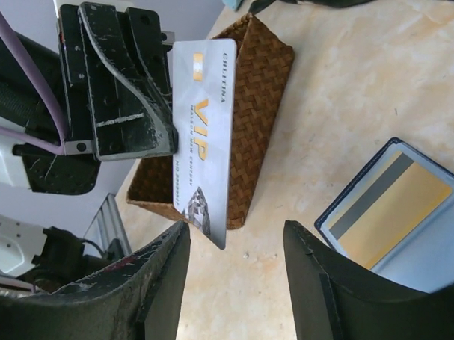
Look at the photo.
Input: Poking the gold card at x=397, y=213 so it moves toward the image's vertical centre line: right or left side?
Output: Right.
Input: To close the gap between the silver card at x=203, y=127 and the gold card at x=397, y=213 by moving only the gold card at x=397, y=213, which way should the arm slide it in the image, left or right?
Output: Left.
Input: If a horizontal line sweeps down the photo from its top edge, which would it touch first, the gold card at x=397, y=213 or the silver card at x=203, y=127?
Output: The silver card.
